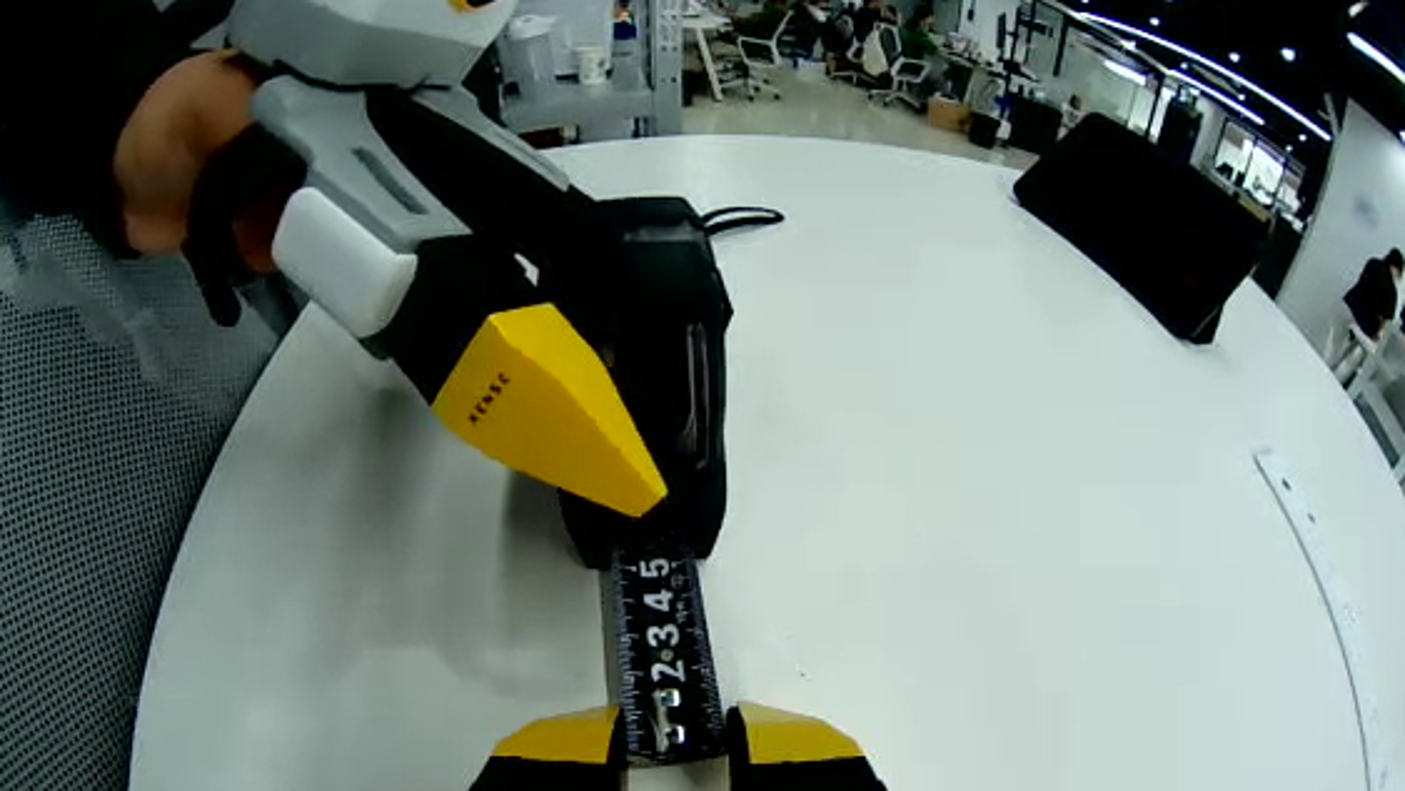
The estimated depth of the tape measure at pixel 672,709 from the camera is 11 cm.
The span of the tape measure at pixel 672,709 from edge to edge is 2 cm.
